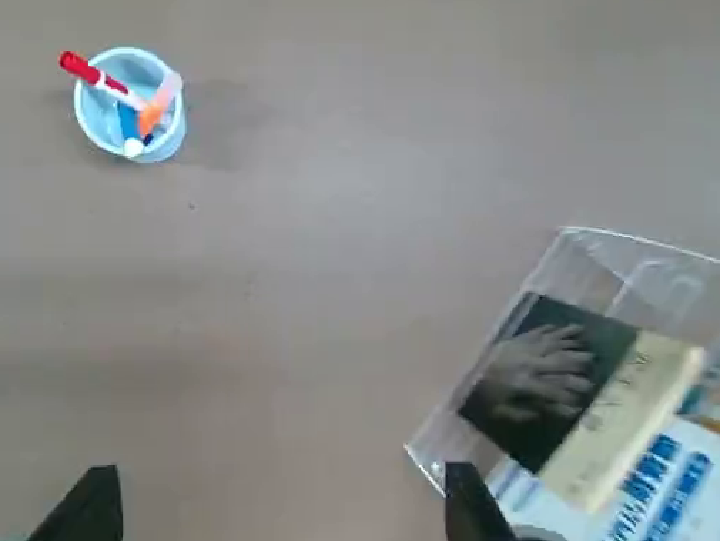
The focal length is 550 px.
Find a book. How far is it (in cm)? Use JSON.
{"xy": [578, 386], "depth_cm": 50.7}
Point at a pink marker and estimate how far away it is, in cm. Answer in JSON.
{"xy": [70, 60], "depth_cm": 43.3}
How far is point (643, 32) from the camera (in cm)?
62.6
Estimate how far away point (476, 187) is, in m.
0.62
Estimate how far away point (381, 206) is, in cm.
60.5
